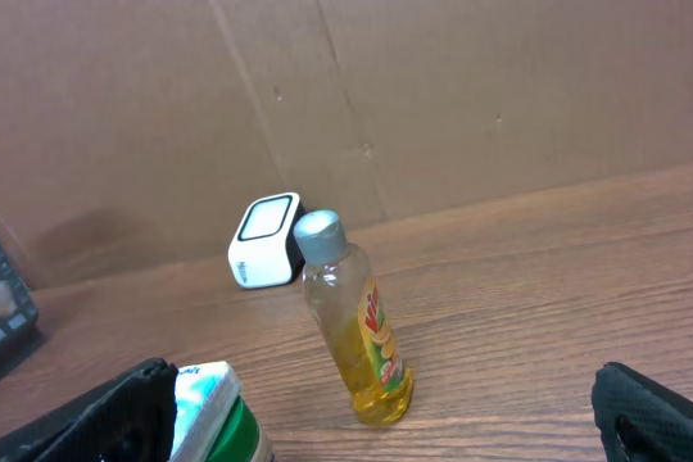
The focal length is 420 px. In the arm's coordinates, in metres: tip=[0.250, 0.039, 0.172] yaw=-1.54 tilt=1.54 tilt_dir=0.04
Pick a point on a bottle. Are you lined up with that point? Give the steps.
Bottle: at (345, 306)
Going straight down, the gripper lands: below the image
Offset right in the image ≈ -0.059 m
Offset up in the image ≈ 0.155 m
Image right, in the arm's axes = (cos(yaw), sin(yaw)) = (cos(-1.54), sin(-1.54)) = (0.031, -1.000)
Image up, in the arm's axes = (-sin(yaw), cos(yaw)) = (1.000, 0.031)
Move = offset right · image right + offset up · image up = -0.059 · (0.031, -1.000) + 0.155 · (1.000, 0.031) = (0.153, 0.064) m
New position = tip + move = (0.250, 0.039) + (0.153, 0.064) = (0.403, 0.103) m
Distance to move = √(0.153² + 0.064²) = 0.166 m
Lined up (within 0.02 m)? 0.166 ≥ 0.02, so no
